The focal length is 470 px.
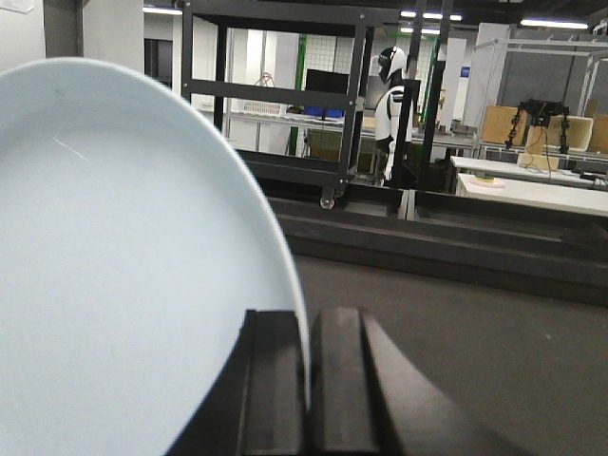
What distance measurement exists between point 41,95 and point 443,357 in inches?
26.63

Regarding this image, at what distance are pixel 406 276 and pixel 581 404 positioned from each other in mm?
420

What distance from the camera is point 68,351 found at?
162 mm

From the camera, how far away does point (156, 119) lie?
0.500ft

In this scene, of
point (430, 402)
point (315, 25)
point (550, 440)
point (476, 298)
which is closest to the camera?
point (430, 402)

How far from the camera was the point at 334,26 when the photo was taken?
64.36 inches

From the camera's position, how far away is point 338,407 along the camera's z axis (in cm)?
8.1

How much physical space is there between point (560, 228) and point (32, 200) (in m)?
1.95

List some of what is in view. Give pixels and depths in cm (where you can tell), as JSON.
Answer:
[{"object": "plate", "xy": [124, 286], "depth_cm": 15.9}, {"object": "black cart", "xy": [276, 95]}]

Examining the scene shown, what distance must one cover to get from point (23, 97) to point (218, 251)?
0.09 metres

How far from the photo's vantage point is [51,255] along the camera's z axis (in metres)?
0.17

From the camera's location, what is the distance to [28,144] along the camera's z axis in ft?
0.57

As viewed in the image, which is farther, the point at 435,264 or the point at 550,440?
the point at 435,264

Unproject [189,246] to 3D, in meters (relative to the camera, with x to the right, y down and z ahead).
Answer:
(-0.038, 0.012, 0.155)

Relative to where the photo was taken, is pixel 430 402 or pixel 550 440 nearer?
pixel 430 402

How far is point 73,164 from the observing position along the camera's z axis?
171 mm

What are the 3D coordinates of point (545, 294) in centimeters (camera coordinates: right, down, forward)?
(49.1, 16.8, 96.0)

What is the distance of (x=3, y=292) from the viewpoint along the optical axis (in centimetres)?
19.7
